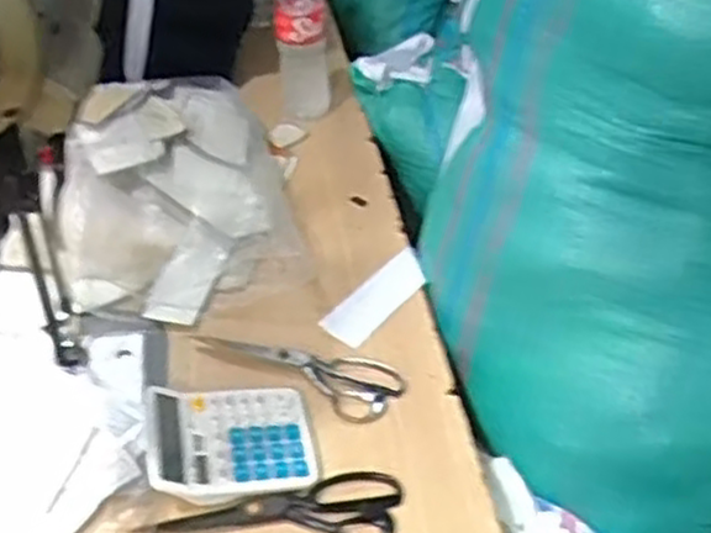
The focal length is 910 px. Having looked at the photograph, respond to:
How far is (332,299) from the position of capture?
3.307 feet

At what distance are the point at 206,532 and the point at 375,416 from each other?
0.631 feet

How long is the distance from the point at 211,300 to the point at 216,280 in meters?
0.024

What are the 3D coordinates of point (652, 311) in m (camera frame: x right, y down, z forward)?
(0.270, 0.041, 0.829)

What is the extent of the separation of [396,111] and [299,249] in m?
0.351

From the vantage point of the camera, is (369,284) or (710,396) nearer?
(710,396)

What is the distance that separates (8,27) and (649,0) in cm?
51.6

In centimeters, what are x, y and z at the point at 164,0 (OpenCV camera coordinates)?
(-25.2, -35.2, 121.7)

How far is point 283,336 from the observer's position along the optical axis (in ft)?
3.097

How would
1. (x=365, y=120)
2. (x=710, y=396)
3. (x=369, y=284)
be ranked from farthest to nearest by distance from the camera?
(x=365, y=120)
(x=369, y=284)
(x=710, y=396)

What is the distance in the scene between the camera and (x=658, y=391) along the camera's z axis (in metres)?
0.833

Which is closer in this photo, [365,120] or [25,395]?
[25,395]

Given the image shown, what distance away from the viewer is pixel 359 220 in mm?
1104

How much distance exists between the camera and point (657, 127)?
2.625 ft

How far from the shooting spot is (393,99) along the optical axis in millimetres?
1274

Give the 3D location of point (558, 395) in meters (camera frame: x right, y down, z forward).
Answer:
(0.191, 0.121, 0.855)

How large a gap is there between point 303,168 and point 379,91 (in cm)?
20.5

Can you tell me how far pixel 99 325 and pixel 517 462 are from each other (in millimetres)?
444

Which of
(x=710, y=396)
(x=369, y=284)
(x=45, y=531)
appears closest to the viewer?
(x=45, y=531)

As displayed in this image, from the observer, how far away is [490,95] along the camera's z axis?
35.92 inches

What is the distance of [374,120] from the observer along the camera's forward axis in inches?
49.88

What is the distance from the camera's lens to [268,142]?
1.194 meters

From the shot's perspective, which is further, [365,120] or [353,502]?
[365,120]
